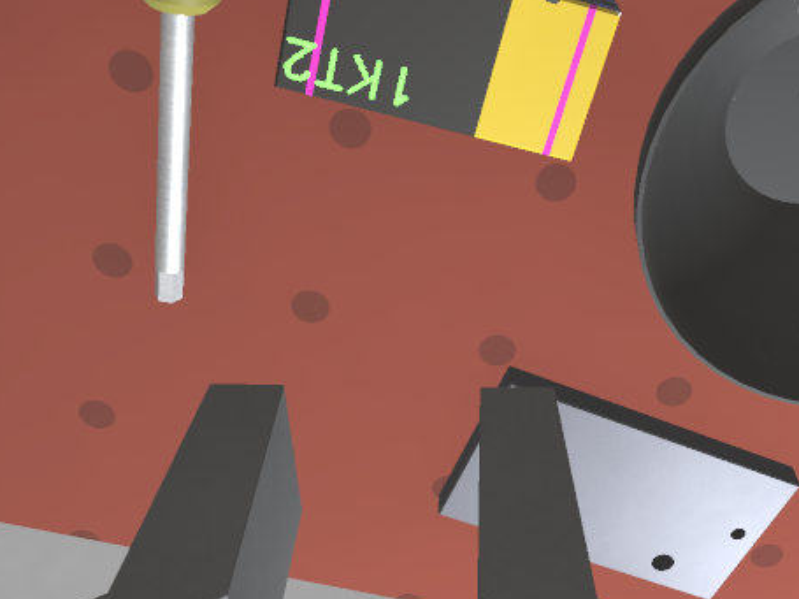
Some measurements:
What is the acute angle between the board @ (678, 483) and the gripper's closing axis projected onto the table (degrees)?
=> 23
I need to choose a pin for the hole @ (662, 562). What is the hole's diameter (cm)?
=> 0.8
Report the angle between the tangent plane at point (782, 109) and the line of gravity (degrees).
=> 90
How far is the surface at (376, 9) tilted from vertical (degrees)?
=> 90
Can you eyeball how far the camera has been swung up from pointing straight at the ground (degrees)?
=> 31
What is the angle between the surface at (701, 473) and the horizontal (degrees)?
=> 0
